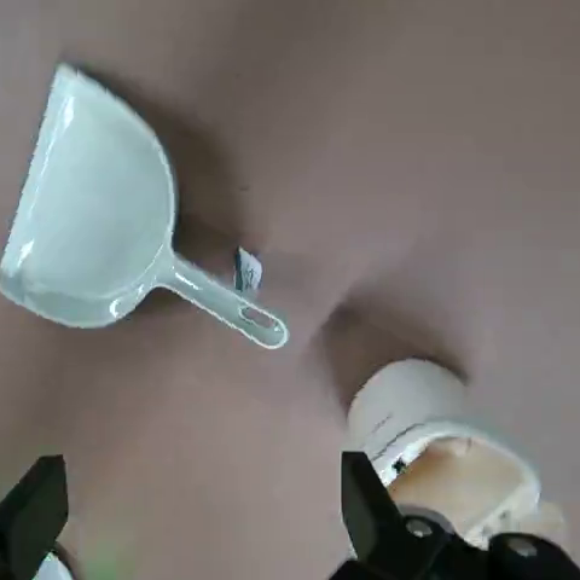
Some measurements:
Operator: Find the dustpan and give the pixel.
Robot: <92, 224>
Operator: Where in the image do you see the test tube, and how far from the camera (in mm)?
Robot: I'd need a view that shows the test tube, and this one doesn't.
